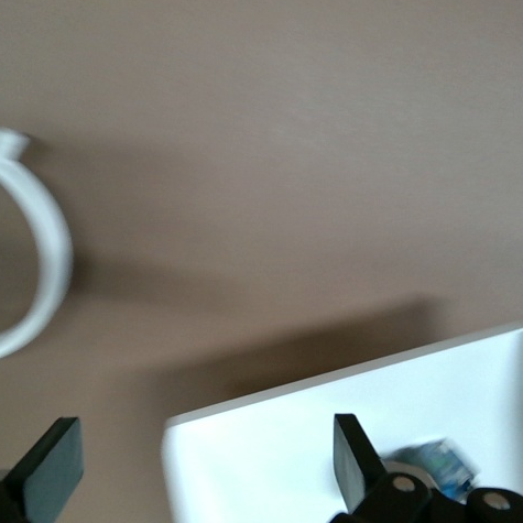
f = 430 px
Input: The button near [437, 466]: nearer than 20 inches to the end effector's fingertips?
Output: yes
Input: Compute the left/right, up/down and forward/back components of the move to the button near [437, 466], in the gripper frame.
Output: right: 6.1 inches, then down: 3.7 inches, then forward: 5.2 inches
